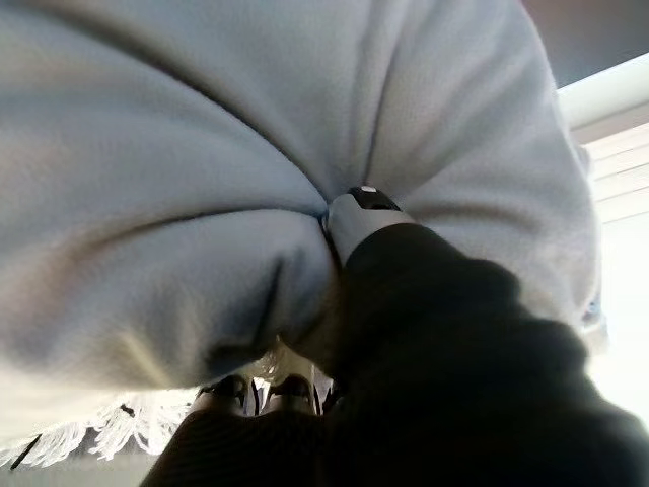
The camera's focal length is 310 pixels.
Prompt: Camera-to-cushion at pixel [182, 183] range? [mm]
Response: 72

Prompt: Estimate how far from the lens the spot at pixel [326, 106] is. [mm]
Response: 97

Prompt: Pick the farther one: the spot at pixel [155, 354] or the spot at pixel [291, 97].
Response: spot at pixel [291, 97]

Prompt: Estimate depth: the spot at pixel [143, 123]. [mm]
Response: 70

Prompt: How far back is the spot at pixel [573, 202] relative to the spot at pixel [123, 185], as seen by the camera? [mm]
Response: 34

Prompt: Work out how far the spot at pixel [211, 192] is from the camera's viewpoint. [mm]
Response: 76

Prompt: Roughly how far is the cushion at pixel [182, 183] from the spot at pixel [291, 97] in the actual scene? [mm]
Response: 44

